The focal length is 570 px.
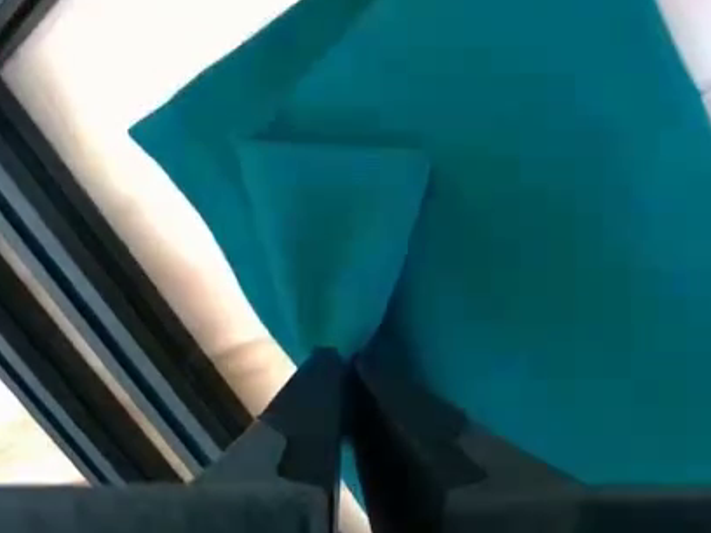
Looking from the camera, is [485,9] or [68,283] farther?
[68,283]

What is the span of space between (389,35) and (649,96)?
0.05 metres

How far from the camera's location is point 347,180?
128 millimetres

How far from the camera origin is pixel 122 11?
14.7 cm

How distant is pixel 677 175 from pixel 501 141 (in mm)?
35

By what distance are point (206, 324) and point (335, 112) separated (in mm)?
90

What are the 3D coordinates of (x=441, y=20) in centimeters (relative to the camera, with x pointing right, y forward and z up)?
(1.7, 11.7, 5.0)

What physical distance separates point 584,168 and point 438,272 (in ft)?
0.13

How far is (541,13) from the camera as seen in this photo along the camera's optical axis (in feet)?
0.37

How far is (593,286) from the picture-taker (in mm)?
132

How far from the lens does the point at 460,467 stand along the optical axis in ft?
0.21

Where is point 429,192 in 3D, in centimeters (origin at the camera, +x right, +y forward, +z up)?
(1.6, 13.1, 1.7)

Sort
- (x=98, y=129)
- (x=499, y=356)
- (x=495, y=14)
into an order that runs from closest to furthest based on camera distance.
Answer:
1. (x=495, y=14)
2. (x=499, y=356)
3. (x=98, y=129)

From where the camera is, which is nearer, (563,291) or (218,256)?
(563,291)

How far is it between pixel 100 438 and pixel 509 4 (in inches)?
7.73

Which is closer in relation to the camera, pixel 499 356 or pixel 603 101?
pixel 603 101

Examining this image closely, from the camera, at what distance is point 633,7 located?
111 mm

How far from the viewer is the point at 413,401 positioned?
82mm

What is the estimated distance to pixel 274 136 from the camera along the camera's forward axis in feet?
0.43

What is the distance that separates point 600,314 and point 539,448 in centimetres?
4.0

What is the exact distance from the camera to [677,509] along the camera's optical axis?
0.04 m

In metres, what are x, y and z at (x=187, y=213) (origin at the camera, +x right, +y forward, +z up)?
(-0.050, 0.165, 0.016)

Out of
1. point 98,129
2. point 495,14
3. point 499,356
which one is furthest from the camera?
point 98,129
